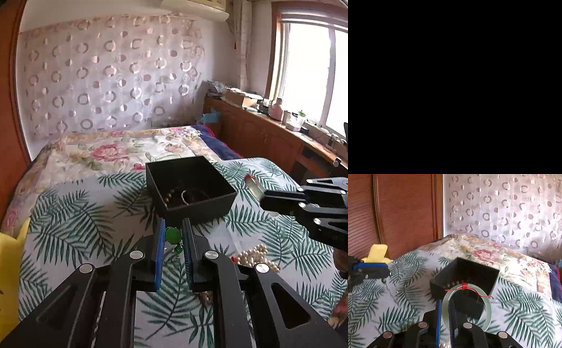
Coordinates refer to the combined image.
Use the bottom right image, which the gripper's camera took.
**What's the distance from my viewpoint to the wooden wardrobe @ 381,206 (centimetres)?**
Roughly 68.6 cm.

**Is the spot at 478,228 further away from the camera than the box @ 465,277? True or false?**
True.

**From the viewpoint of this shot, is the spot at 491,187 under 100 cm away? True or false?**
False.

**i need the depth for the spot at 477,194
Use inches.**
Roughly 69.6 in from the viewpoint.

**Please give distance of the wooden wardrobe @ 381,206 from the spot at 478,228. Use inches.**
The distance is about 67.7 in.

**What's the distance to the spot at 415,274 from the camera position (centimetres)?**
It's roughly 34.9 cm from the lens.

